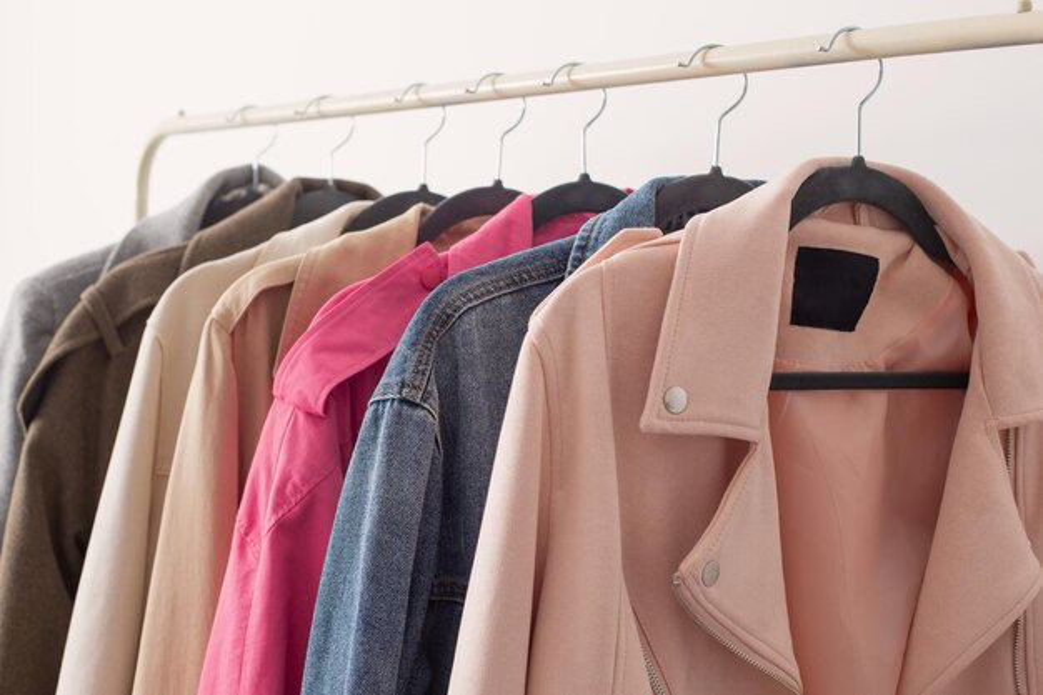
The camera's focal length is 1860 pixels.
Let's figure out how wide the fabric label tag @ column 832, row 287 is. The fabric label tag @ column 832, row 287 has a width of 62 mm.
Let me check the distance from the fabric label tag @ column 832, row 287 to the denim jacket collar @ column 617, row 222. The distance from the fabric label tag @ column 832, row 287 to the denim jacket collar @ column 617, row 222 is 145 mm.
